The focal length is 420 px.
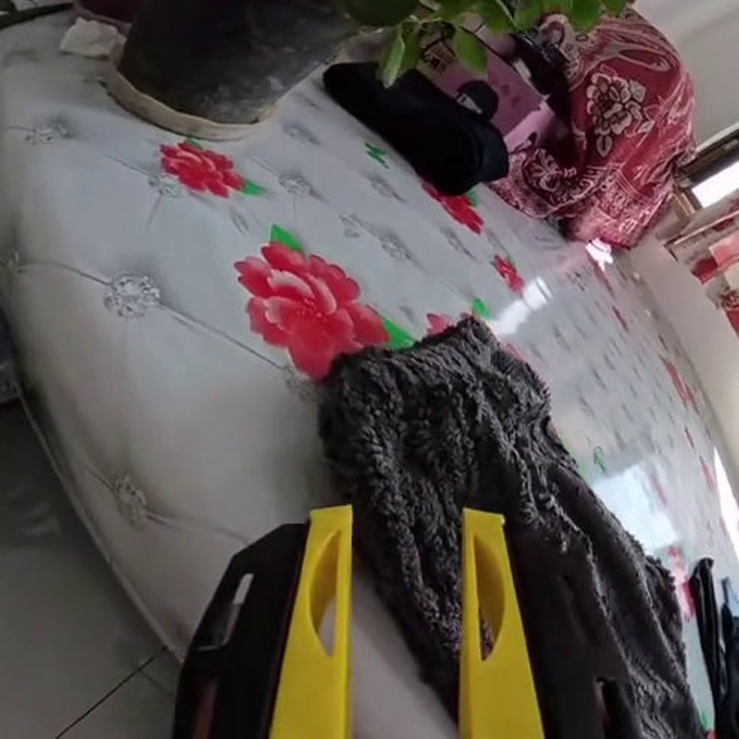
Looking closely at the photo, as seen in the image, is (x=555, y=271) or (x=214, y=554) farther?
(x=555, y=271)

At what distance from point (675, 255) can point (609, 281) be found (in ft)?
1.791

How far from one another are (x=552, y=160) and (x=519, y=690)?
3.125ft

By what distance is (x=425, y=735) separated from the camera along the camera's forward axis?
15.4cm

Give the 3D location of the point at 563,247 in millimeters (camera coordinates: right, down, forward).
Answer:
(438, -312, 940)

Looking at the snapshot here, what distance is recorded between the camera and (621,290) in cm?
121.4

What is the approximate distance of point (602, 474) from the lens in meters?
0.460

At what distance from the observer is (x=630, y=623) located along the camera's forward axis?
0.271 meters

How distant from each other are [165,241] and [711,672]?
0.936m

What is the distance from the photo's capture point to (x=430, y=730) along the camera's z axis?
0.156 meters

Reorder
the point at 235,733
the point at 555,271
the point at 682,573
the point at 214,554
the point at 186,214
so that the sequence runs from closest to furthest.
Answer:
1. the point at 235,733
2. the point at 214,554
3. the point at 186,214
4. the point at 682,573
5. the point at 555,271

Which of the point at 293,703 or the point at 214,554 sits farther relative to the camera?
the point at 214,554

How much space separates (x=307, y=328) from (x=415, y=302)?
0.131 metres

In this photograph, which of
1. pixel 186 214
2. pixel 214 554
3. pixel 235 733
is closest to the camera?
pixel 235 733

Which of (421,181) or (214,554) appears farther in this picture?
(421,181)

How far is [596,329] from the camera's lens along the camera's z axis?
2.505 feet

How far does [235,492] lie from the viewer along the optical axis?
186mm

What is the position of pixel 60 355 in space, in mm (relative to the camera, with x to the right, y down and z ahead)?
(-159, -19, 193)

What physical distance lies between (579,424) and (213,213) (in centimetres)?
45.4

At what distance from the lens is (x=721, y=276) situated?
127.0 centimetres

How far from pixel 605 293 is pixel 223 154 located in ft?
3.217

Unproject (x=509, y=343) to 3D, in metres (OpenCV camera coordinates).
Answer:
(0.153, -0.034, 0.459)

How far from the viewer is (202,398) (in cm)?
20.3
